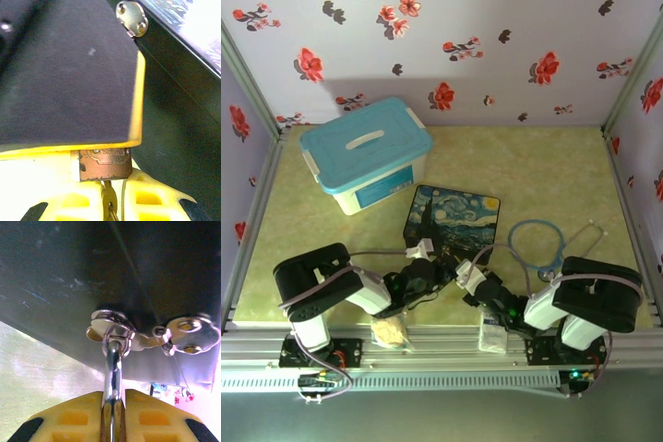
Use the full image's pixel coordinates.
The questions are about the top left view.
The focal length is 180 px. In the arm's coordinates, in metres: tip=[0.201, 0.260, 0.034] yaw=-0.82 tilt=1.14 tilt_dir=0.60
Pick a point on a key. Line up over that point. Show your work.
Key: pixel (108, 200)
Where the gripper would land: (112, 181)
Offset right in the picture: about -0.009 m
Offset up in the picture: about -0.014 m
Picture right, in the arm's axes = (cos(yaw), sin(yaw)) = (cos(-0.82), sin(-0.82)) = (0.682, -0.731)
Picture up, in the arm's axes = (-sin(yaw), cos(yaw)) = (0.731, 0.682)
Move = offset right * picture right + offset up * picture up = -0.009 * (0.682, -0.731) + (-0.014) * (0.731, 0.682) = (-0.016, -0.003) m
New position = tip + move = (0.201, 0.260) + (-0.016, -0.003) = (0.185, 0.257) m
Distance to move = sqrt((-0.016)^2 + (-0.003)^2) = 0.016 m
Lined up before moving (within 0.02 m)? 0.016 < 0.02, so yes
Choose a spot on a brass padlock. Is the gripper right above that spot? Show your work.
Brass padlock: pixel (101, 165)
Where the gripper would land: (112, 181)
Offset right in the picture: about -0.013 m
Offset up in the picture: about -0.002 m
Picture right, in the arm's axes = (cos(yaw), sin(yaw)) = (cos(-0.82), sin(-0.82)) = (0.682, -0.731)
Picture up, in the arm's axes = (-sin(yaw), cos(yaw)) = (0.731, 0.682)
Move = offset right * picture right + offset up * picture up = -0.013 * (0.682, -0.731) + (-0.002) * (0.731, 0.682) = (-0.010, 0.008) m
New position = tip + move = (0.201, 0.260) + (-0.010, 0.008) = (0.191, 0.268) m
Distance to move = sqrt((-0.010)^2 + 0.008^2) = 0.013 m
Lined up (within 0.02 m)? 0.013 < 0.02, so yes
